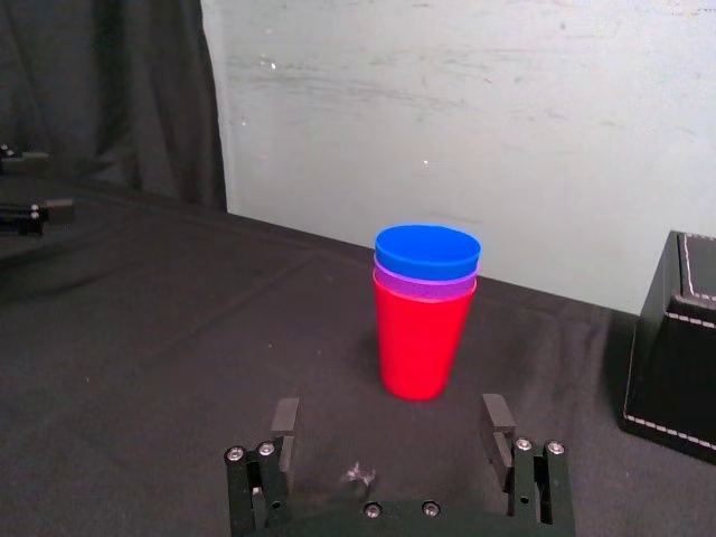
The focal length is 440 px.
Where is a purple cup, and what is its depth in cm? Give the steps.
Pixel: (431, 290)
Edge pixels: (375, 277), (473, 287)
Apparent size = sqrt((473 - 375)^2 + (287 - 277)^2) = 99 px
True size ≈ 5.7 cm
Distance = focal length * true size / apparent size = 440 * 5.7 / 99 = 25.3 cm
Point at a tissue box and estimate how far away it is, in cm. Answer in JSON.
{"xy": [669, 405], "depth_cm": 25.0}
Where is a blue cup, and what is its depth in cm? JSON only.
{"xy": [421, 248], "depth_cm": 29.1}
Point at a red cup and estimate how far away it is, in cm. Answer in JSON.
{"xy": [418, 329], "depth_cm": 25.8}
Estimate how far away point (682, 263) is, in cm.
27.1
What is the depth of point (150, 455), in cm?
24.4
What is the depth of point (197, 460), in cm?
24.2
